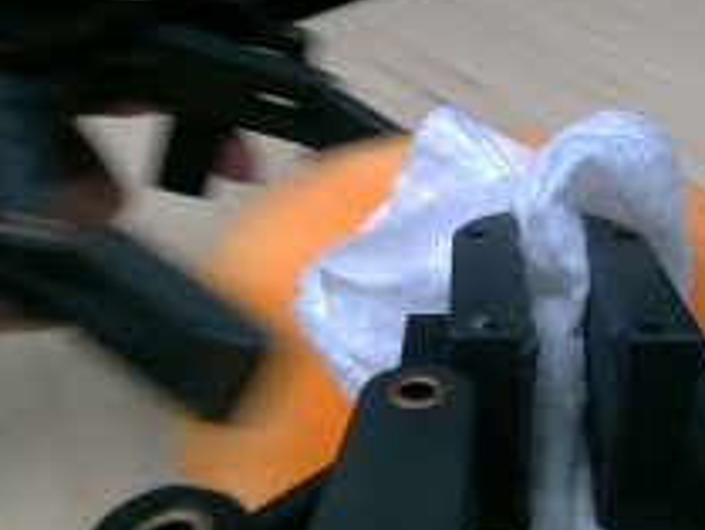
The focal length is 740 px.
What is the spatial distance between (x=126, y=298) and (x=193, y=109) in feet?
0.26

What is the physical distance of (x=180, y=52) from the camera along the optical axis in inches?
7.25

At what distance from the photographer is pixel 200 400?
10.7 centimetres

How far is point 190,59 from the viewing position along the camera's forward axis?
7.29 inches

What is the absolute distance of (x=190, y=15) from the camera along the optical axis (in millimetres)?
198

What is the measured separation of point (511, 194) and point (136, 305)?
65 mm

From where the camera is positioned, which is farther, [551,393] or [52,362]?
[52,362]

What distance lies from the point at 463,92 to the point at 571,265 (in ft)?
1.09

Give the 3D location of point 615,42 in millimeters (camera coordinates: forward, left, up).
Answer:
(415, -158, 134)

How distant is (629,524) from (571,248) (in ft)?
0.11

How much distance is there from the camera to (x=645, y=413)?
71 millimetres

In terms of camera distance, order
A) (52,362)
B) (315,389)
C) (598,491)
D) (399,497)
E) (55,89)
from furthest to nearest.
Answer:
(52,362)
(55,89)
(315,389)
(598,491)
(399,497)

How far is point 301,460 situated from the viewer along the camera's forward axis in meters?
0.10

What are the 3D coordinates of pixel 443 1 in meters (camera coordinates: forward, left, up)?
(0.509, -0.065, 0.188)

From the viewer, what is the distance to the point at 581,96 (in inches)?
14.77

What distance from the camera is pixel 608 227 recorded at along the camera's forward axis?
0.09 metres

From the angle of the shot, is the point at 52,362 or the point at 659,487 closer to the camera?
the point at 659,487

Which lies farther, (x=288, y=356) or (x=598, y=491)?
(x=288, y=356)

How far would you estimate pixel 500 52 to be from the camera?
432 millimetres

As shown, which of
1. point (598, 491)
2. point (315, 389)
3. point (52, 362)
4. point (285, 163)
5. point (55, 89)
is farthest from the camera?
point (285, 163)

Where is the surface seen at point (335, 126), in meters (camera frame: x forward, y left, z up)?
(0.194, 0.004, 0.036)
